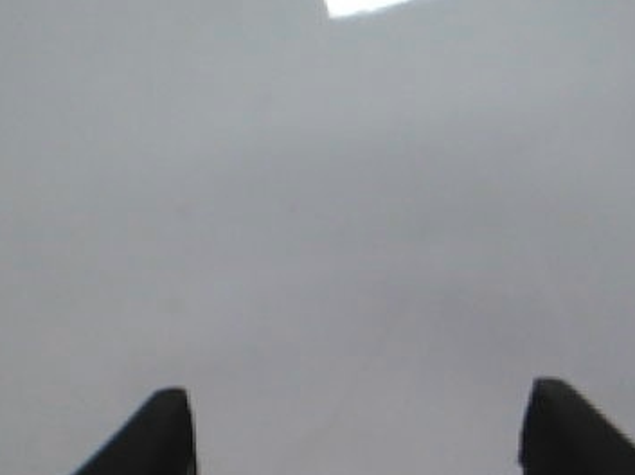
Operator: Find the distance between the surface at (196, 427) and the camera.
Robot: I'd estimate 29 cm.
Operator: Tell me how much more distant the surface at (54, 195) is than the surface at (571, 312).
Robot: The gap is 5 cm.
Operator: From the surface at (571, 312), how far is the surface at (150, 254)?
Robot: Best guess: 14 cm.
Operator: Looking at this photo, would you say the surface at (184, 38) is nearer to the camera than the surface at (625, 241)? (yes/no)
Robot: no
